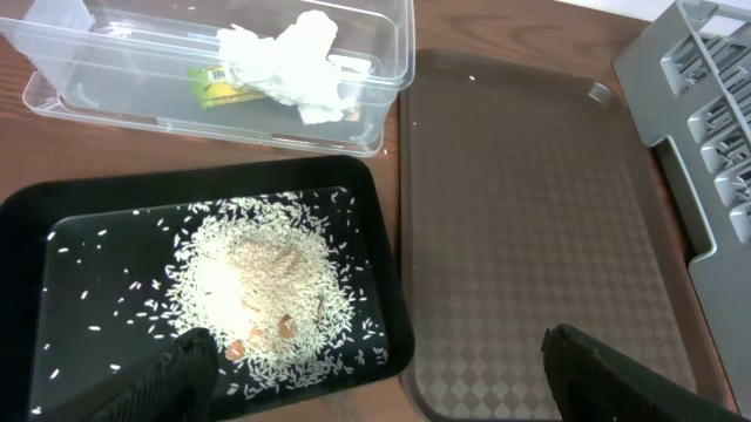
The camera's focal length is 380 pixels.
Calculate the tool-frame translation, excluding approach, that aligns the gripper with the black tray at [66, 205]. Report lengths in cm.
Move 24 cm to the left and 5 cm down.
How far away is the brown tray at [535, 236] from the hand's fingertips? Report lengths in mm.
Roughly 331 mm.
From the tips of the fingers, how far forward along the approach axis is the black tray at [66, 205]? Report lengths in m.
Looks like 0.20 m.
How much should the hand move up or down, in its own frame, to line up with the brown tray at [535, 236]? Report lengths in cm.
The gripper should go 12 cm down.
